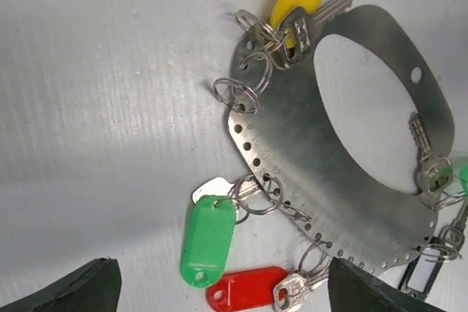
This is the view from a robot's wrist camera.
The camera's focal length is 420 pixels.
width of the green tag at pixel column 213, row 217 in scene (centimetres):
2.2
the green tag at pixel column 213, row 217 length estimate (centimetres):
4.9
the green tag at pixel column 213, row 217 ↔ the red tag at pixel column 242, row 292 distance (centimetres):
4.7
